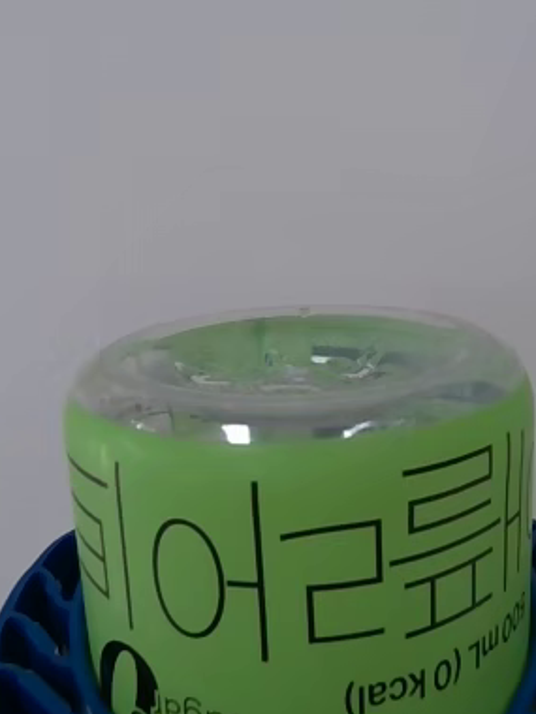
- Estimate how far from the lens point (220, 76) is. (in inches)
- about 13.1 in
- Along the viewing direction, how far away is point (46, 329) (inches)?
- about 15.1 in
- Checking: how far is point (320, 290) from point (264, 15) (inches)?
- about 5.1 in
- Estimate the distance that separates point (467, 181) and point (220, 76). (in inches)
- about 4.9 in
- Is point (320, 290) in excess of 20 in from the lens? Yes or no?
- no
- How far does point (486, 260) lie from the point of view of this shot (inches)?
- about 12.9 in
